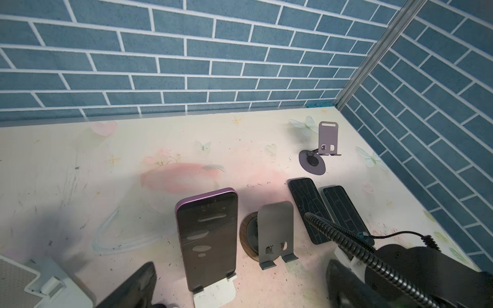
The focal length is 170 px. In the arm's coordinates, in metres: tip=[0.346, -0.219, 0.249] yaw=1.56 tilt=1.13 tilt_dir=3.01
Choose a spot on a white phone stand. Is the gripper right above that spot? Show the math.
White phone stand: at (216, 293)
Spot straight below the gripper: (207, 288)
Gap right in the image ≈ 0.018 m
Gap up in the image ≈ -0.004 m
Image right, in the arm's axes = (cos(yaw), sin(yaw)) = (cos(1.56), sin(1.56)) = (0.011, 1.000)
Image up, in the arm's axes = (-sin(yaw), cos(yaw)) = (-1.000, 0.011)
Move = gap right × image right + gap up × image up = 0.018 × (0.011, 1.000) + (-0.004) × (-1.000, 0.011) = (0.004, 0.018) m
New position = tip + move = (0.346, -0.219) + (0.004, 0.018) = (0.350, -0.201) m
Length of the move = √(0.004² + 0.018²) = 0.018 m
Lined up (within 0.02 m)? 0.018 < 0.02, so yes
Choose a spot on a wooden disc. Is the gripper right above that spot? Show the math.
Wooden disc: at (245, 240)
Spot straight below the gripper: (207, 288)
Gap right in the image ≈ 0.068 m
Gap up in the image ≈ 0.074 m
Image right, in the arm's axes = (cos(yaw), sin(yaw)) = (cos(1.56), sin(1.56)) = (0.011, 1.000)
Image up, in the arm's axes = (-sin(yaw), cos(yaw)) = (-1.000, 0.011)
Move = gap right × image right + gap up × image up = 0.068 × (0.011, 1.000) + 0.074 × (-1.000, 0.011) = (-0.073, 0.069) m
New position = tip + move = (0.346, -0.219) + (-0.073, 0.069) = (0.273, -0.150) m
Length of the move = √((-0.073)² + 0.069²) = 0.100 m
Lined up (within 0.02 m)? 0.100 ≥ 0.02, so no
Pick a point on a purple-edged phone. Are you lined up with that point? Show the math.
Purple-edged phone: at (208, 234)
Spot straight below the gripper: (207, 288)
Gap right in the image ≈ -0.011 m
Gap up in the image ≈ 0.045 m
Image right, in the arm's axes = (cos(yaw), sin(yaw)) = (cos(1.56), sin(1.56)) = (0.011, 1.000)
Image up, in the arm's axes = (-sin(yaw), cos(yaw)) = (-1.000, 0.011)
Move = gap right × image right + gap up × image up = -0.011 × (0.011, 1.000) + 0.045 × (-1.000, 0.011) = (-0.045, -0.011) m
New position = tip + move = (0.346, -0.219) + (-0.045, -0.011) = (0.301, -0.230) m
Length of the move = √((-0.045)² + (-0.011)²) = 0.046 m
Lined up (within 0.02 m)? 0.046 ≥ 0.02, so no
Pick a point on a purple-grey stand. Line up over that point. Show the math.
Purple-grey stand: at (328, 138)
Spot straight below the gripper: (207, 288)
Gap right in the image ≈ 0.267 m
Gap up in the image ≈ 0.297 m
Image right, in the arm's axes = (cos(yaw), sin(yaw)) = (cos(1.56), sin(1.56)) = (0.011, 1.000)
Image up, in the arm's axes = (-sin(yaw), cos(yaw)) = (-1.000, 0.011)
Move = gap right × image right + gap up × image up = 0.267 × (0.011, 1.000) + 0.297 × (-1.000, 0.011) = (-0.294, 0.270) m
New position = tip + move = (0.346, -0.219) + (-0.294, 0.270) = (0.052, 0.051) m
Length of the move = √((-0.294)² + 0.270²) = 0.399 m
Lined up already (within 0.02 m)? 0.399 ≥ 0.02, so no
